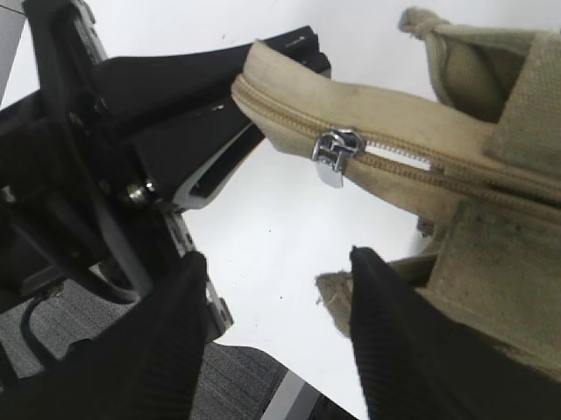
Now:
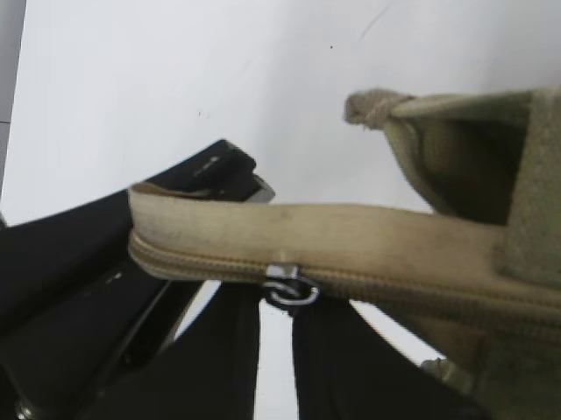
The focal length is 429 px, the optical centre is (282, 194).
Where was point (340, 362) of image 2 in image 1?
on the gripper
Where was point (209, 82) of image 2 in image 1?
[241, 12]
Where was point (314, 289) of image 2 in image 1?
[360, 142]
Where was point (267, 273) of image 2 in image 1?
[329, 123]
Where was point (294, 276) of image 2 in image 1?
[349, 131]
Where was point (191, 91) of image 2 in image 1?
[222, 17]
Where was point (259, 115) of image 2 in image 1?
hidden
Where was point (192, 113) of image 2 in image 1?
[219, 38]
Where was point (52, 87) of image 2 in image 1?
out of view
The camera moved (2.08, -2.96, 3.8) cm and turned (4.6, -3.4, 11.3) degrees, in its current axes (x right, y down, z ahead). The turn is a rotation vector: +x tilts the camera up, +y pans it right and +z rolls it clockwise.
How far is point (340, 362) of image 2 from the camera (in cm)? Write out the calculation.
In image 1: it moves with the camera, so can't triangulate
Depth: about 6.9 cm
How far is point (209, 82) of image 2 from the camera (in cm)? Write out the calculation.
In image 1: (241, 12)
Lens distortion: small
With the camera's turn undone = (241, 12) rotated by (-4.6, 3.4, -11.3) degrees = (237, 61)
Disparity in x = 237 - 209 = 28 px
Pixels from centre = 237 - 282 = -45 px
Depth = (focal length * move right - pixels from centre * move ahead) / disparity = (429 * 2.08 - (-45) * 3.8) / 28 = (892.32 - (-171)) / 28 = 1063.32 / 28 = 38.0 cm
